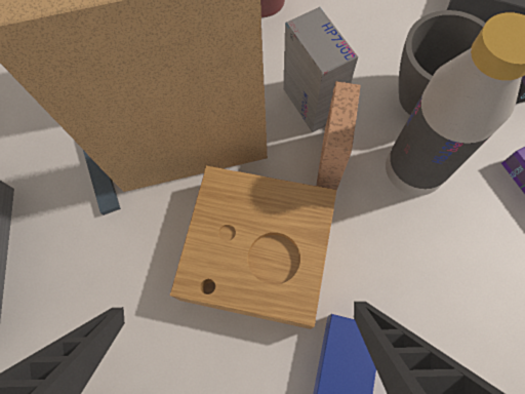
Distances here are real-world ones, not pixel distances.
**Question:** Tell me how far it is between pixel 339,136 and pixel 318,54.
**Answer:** 6.0 cm.

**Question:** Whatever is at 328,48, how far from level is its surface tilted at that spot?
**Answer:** 0°.

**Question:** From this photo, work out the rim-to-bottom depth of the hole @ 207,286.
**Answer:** 1.5 cm.

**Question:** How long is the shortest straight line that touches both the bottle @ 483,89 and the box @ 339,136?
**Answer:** 3.6 cm.

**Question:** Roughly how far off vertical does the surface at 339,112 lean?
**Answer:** 90°.

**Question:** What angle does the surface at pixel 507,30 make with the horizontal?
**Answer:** 0°.

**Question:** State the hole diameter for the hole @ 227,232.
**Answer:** 1.2 cm.

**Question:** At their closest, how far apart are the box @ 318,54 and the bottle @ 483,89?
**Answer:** 5.0 cm.

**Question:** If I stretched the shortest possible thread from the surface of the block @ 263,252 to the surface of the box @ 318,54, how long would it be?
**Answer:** 6.0 cm.

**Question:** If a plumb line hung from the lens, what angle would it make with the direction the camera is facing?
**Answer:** 20°.

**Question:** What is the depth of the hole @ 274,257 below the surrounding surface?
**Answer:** 0.7 cm.

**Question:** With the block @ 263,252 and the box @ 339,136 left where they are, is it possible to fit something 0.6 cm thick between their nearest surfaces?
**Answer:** Yep.

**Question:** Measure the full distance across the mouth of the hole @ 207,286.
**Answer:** 1.1 cm.

